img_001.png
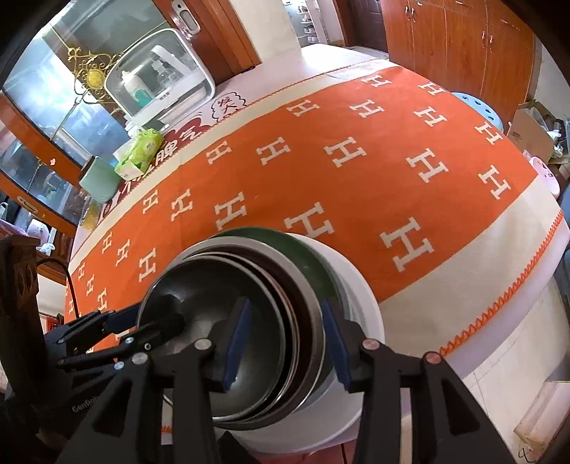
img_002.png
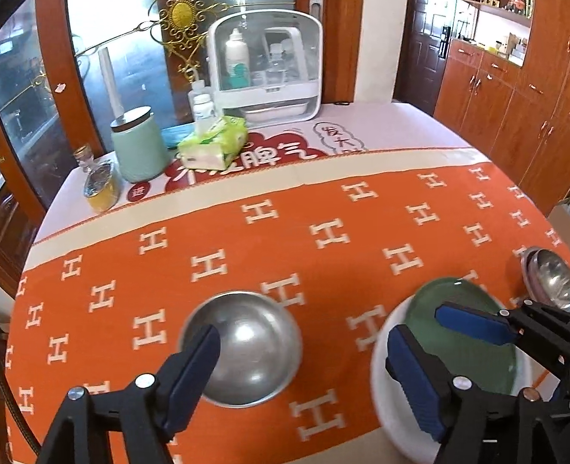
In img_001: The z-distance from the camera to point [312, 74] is 0.393 metres.
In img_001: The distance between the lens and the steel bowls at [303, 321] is 0.129 metres.
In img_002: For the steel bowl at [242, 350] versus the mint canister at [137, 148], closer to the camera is the steel bowl.
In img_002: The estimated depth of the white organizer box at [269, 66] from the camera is 0.538 metres.
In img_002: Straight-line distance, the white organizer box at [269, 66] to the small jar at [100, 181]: 0.443 metres.
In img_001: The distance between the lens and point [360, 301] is 0.171 metres.
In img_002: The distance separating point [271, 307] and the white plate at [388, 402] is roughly 0.149 metres.
